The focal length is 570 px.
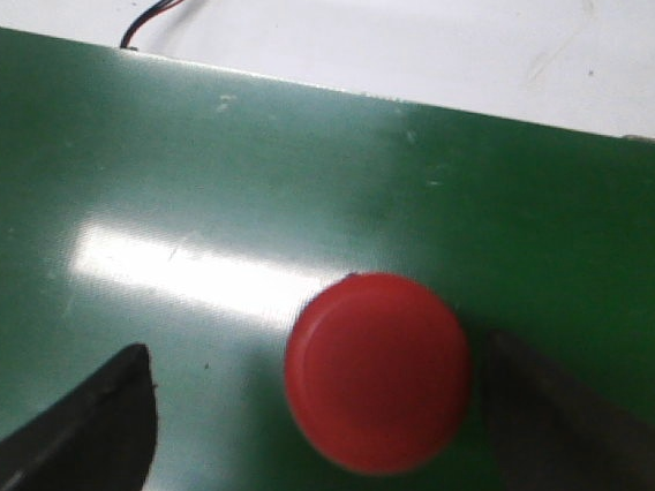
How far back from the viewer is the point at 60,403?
8.7cm

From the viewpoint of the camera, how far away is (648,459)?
0.233ft

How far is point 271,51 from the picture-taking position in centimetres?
28.3

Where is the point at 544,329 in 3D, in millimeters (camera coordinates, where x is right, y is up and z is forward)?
(70, -27, 186)

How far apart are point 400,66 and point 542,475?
0.224 meters

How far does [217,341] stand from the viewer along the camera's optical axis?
19.1cm

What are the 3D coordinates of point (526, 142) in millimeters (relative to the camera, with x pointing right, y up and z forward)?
(68, 35, 195)

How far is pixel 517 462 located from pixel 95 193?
16.1 centimetres

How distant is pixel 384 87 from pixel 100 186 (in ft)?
0.475

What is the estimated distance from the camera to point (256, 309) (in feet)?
0.629

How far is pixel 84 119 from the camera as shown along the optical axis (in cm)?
20.3

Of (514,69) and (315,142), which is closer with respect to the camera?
(315,142)

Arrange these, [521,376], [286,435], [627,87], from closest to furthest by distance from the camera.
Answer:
1. [521,376]
2. [286,435]
3. [627,87]

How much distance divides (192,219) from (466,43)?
167mm

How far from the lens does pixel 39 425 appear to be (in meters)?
0.083

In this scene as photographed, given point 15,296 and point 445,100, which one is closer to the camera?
point 15,296

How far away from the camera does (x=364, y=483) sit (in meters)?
0.183

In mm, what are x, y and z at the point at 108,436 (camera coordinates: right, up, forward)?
(-35, -30, 91)

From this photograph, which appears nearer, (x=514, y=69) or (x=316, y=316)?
(x=316, y=316)

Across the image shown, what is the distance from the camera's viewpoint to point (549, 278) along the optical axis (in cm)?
18.8

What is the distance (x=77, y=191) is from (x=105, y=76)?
44mm

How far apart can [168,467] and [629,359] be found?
0.494 ft

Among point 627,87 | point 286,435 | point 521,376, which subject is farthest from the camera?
point 627,87
